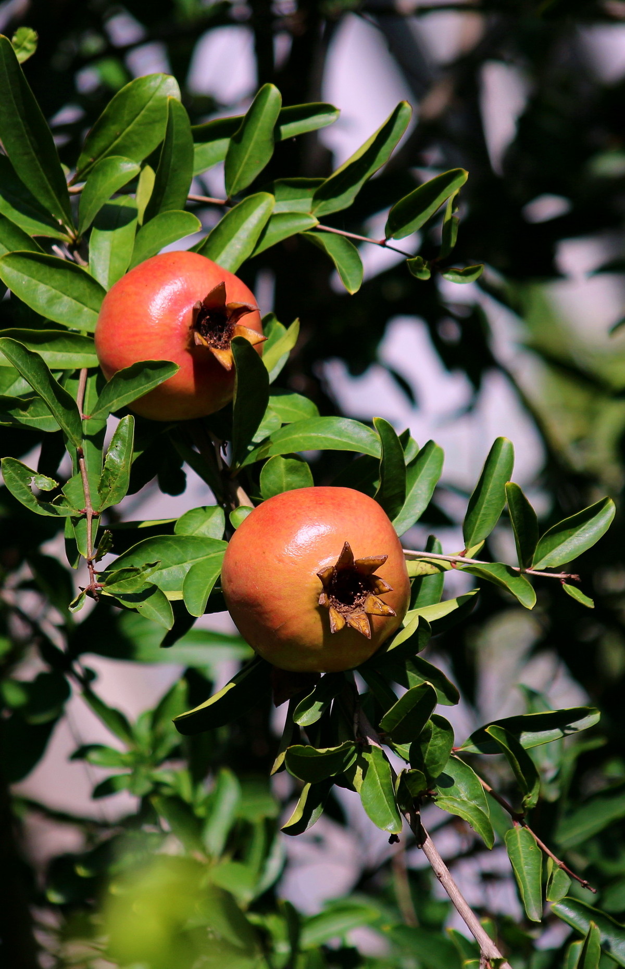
The green leaf seen at <534, 729> sits 53 cm from the camera.
The Euclidean distance from the pomegranate calyx crown seen at <354, 591> to the ripe red pomegranate seen at <316, 578> measures 2 cm.
The z-distance from the camera to the pomegranate calyx crown seen at <354, 591> is 48 cm.
Looking through the camera, the ripe red pomegranate seen at <316, 578> is about 48 cm away.
